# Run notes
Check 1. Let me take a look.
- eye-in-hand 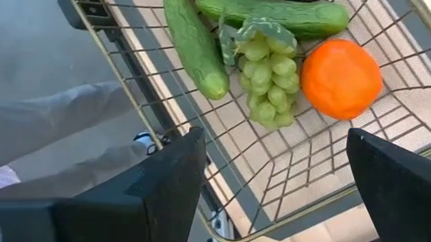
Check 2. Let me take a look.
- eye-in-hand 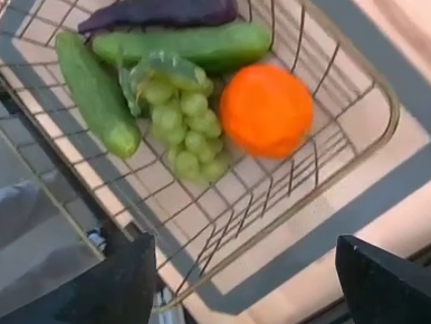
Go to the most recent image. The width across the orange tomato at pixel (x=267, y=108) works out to 71 mm.
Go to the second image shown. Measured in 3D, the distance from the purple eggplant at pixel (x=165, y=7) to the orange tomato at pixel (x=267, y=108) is 132 mm.
